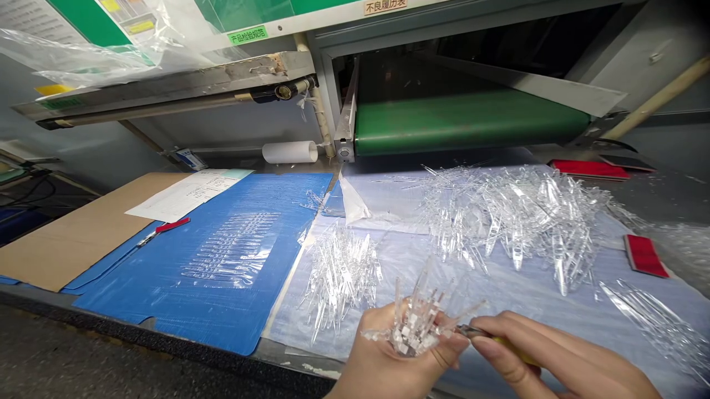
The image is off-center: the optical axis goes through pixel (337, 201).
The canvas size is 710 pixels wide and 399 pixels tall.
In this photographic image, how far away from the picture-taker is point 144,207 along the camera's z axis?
1.673 feet

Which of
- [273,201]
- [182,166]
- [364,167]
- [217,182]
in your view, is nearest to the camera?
[273,201]

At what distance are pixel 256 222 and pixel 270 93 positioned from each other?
34.3 centimetres

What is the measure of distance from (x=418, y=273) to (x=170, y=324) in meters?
0.38

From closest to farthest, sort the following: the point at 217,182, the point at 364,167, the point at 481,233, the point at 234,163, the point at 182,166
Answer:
the point at 481,233, the point at 364,167, the point at 217,182, the point at 234,163, the point at 182,166

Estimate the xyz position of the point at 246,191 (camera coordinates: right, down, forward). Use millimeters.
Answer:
(-268, -40, 514)

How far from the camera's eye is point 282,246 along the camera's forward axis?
1.127 feet

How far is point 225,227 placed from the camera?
404 millimetres

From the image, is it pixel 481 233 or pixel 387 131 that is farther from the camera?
pixel 387 131

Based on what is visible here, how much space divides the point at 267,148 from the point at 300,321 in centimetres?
58.3

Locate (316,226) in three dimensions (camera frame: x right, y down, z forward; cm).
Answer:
(-4.5, 7.0, 36.5)

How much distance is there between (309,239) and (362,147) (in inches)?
11.29

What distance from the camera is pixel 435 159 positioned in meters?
0.50

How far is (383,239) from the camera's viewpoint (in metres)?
0.32

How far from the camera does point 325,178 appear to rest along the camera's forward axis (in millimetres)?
505

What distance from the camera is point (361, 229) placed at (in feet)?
1.11

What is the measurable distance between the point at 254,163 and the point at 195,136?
422mm

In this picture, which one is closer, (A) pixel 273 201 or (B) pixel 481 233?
(B) pixel 481 233

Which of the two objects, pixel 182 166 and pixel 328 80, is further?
pixel 182 166

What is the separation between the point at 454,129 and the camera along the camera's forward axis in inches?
13.82

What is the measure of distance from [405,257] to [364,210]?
13.6cm

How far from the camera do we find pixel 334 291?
9.41 inches

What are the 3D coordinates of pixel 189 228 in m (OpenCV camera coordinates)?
(-0.358, 0.087, 0.422)
